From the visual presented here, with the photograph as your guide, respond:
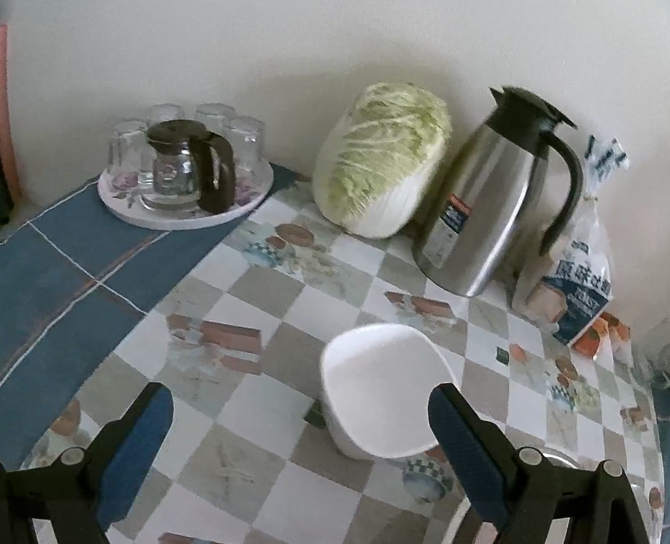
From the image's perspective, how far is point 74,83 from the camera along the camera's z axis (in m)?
0.570

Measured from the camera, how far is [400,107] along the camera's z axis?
0.346 metres

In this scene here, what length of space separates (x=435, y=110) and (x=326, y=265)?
0.760ft

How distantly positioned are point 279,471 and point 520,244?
0.488 metres

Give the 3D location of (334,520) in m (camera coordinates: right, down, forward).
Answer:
(0.005, 0.188, 0.204)

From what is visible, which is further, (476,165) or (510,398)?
(476,165)

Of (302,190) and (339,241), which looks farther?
(302,190)

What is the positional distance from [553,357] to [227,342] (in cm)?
43.3

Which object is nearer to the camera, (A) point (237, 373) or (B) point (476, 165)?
(A) point (237, 373)

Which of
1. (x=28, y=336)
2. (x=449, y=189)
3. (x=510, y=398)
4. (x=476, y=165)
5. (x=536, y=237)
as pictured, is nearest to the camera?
(x=28, y=336)

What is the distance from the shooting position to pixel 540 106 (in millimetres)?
290

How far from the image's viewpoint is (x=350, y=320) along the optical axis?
0.356 metres

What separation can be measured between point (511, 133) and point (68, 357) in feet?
1.690

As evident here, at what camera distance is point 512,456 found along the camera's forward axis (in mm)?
71

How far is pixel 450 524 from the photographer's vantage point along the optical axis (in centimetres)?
16.4

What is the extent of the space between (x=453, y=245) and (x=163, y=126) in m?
0.402

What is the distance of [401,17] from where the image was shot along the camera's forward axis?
14.56 inches

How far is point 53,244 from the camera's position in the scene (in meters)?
0.317

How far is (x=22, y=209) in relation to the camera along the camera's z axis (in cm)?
90.1

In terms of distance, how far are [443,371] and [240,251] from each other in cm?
26.3

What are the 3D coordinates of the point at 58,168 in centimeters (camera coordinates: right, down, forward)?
(-87.3, -35.8, 77.0)

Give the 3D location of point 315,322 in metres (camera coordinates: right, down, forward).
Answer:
(-0.019, 0.052, 0.342)

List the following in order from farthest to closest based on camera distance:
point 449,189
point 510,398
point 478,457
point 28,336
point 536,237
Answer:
point 536,237 → point 449,189 → point 510,398 → point 28,336 → point 478,457
